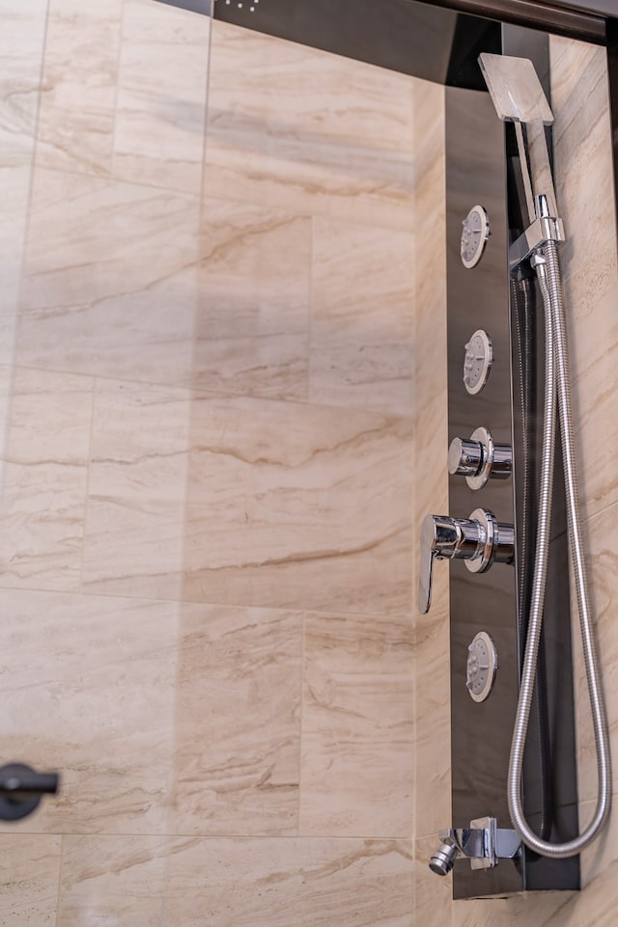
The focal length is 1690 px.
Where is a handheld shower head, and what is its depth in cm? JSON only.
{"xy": [527, 122], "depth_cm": 223.2}
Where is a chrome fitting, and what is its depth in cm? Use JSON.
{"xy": [475, 846], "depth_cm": 205.3}
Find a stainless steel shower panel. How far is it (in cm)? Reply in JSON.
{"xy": [497, 499], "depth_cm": 216.0}
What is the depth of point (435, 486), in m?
2.461
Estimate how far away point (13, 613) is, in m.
2.256
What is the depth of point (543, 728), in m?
2.040
